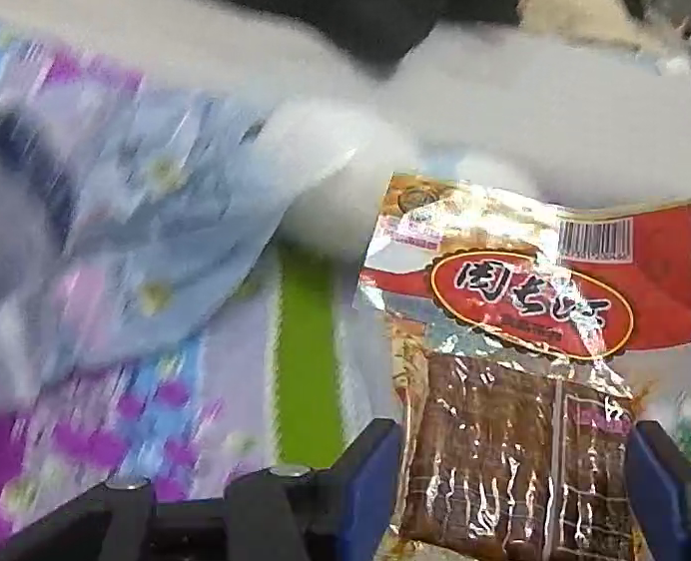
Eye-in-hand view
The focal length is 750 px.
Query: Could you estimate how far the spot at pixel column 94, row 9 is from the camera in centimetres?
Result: 65
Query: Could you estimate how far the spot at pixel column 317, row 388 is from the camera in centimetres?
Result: 47
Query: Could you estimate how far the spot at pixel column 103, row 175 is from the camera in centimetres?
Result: 45
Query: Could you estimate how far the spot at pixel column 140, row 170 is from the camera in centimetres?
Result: 48
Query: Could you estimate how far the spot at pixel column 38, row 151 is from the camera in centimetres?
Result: 34
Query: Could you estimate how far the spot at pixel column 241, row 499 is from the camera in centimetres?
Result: 10
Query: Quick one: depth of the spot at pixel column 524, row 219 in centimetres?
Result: 20
